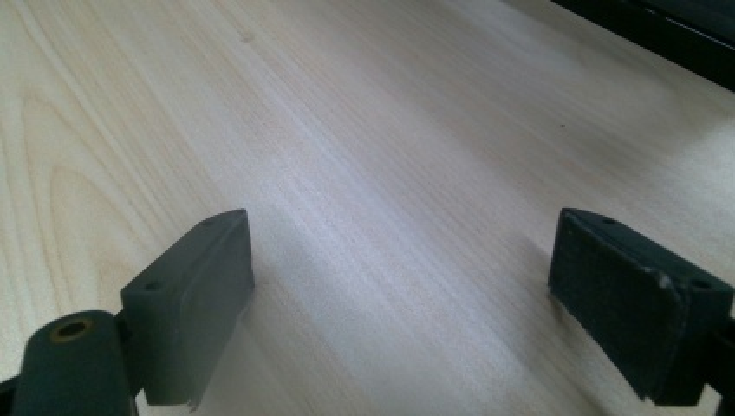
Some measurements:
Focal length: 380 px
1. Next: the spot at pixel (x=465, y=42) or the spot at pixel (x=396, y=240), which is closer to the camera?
The spot at pixel (x=396, y=240) is in front.
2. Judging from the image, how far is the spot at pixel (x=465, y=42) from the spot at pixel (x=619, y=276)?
Looks like 111 mm.
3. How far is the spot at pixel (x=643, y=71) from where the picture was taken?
Roughly 139 mm.
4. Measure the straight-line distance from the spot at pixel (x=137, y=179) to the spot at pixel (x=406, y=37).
approx 111 mm
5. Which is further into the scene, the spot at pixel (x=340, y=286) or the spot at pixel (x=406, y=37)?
The spot at pixel (x=406, y=37) is the more distant one.
